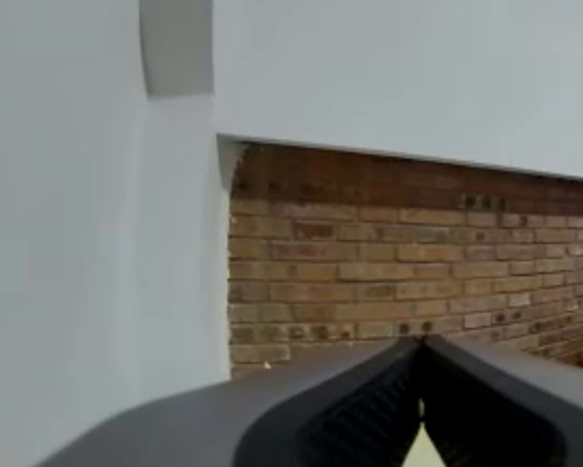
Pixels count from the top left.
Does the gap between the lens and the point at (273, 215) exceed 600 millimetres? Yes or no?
yes
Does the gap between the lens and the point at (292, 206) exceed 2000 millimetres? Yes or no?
no
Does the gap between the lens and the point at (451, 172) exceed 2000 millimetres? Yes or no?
no
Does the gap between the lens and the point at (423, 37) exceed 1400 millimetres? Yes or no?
no
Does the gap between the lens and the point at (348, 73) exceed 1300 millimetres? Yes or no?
no
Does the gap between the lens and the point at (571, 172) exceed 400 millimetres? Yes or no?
yes
